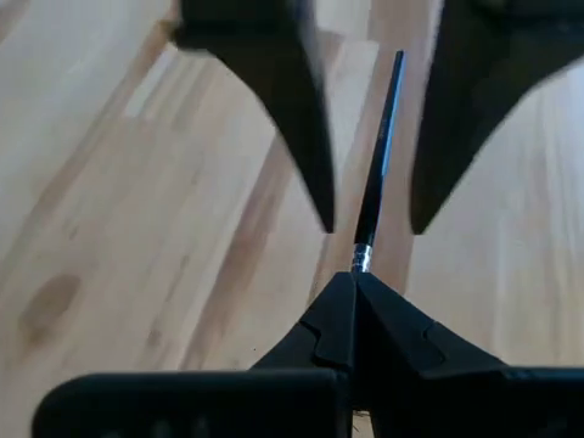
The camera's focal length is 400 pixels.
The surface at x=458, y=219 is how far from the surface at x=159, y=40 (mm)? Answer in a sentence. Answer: The actual distance between the surface at x=159, y=40 and the surface at x=458, y=219 is close to 217 mm.
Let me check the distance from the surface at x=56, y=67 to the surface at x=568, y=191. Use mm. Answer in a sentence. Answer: A straight line from the surface at x=56, y=67 to the surface at x=568, y=191 would be 311 mm long.
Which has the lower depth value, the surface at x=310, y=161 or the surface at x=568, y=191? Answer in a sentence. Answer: Looking at the surface at x=310, y=161 and the surface at x=568, y=191, the camera sits closer to the surface at x=310, y=161.
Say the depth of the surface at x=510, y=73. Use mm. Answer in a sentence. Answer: By my estimate, the surface at x=510, y=73 is 86 mm from the camera.
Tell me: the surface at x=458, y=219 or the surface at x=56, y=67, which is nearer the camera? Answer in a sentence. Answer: Between the surface at x=56, y=67 and the surface at x=458, y=219, the nearer to the camera turns out to be the surface at x=458, y=219.
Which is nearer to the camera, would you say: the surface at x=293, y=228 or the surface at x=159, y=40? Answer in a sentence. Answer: Of the two, the surface at x=293, y=228 and the surface at x=159, y=40, the one nearest the camera is the surface at x=293, y=228.
